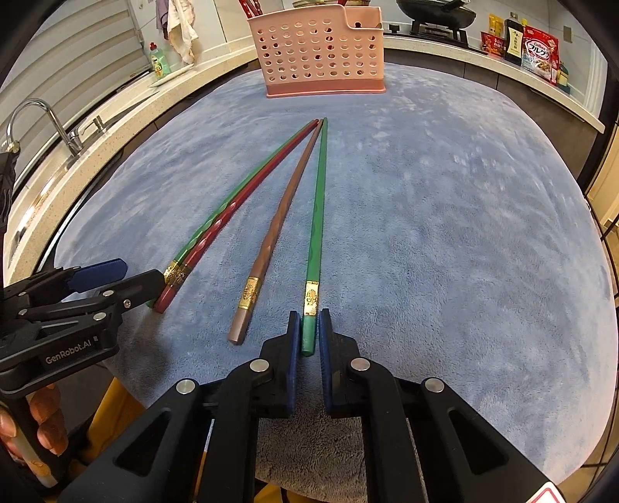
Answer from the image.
0.076 metres — is the brown chopstick at 279,224 closer than that to the camera? Answer yes or no.
no
From this vantage point, how far off is the red chopstick at 239,201, in meters? No need to be exact.
0.18 metres
Could you estimate how far the surface at 118,260 is from the camera, in meters? No need to be exact.
0.16 metres
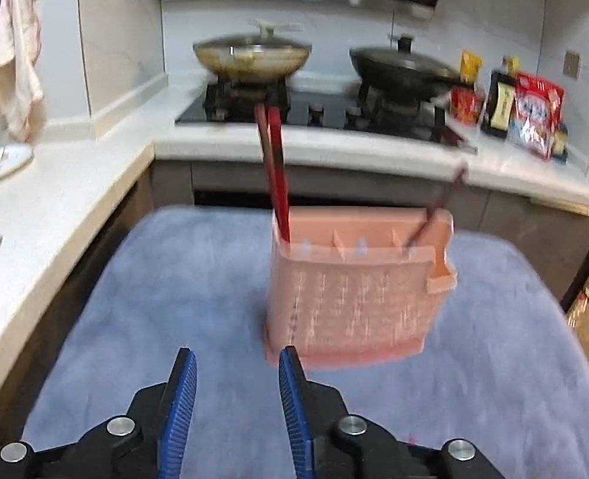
0.17 metres — is the surface at 51,367 closer than that to the camera? Answer yes or no.
no
From this vantage point, how far off is the white tabletop at 4,297, in meters? No need to be exact.
0.30 metres
Could you estimate how far the surface at 244,233 is from the camera, in meters? No need to be exact.
0.55 metres
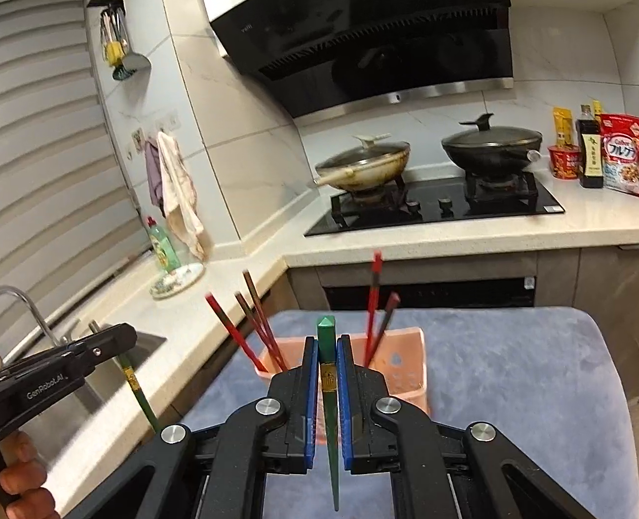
0.75 metres — is the pink holder at 401,369 closer than that to the camera? Answer yes or no.
yes
From this vantage point, how far off is the blue mat at 524,384, in meters? No need to be exact.
0.33 metres
Could you estimate how far the surface at 243,19 is from the camera, in meters? No need to be exact.
0.72 metres
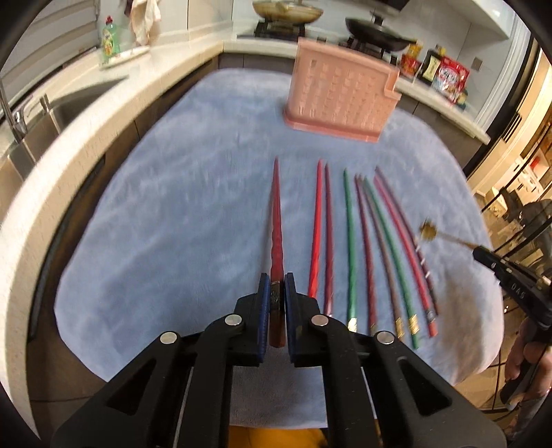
0.3 metres — is the blue cloth at 172,224 closer than that to the camera? Answer yes or no.
yes
From this vantage point, how far off is the dark red chopstick at 276,214, in meters? No need to be exact.
0.22 metres
Could you estimate how far the surface at 228,64 is from the camera, in meters? No need to be exact.
0.61 metres
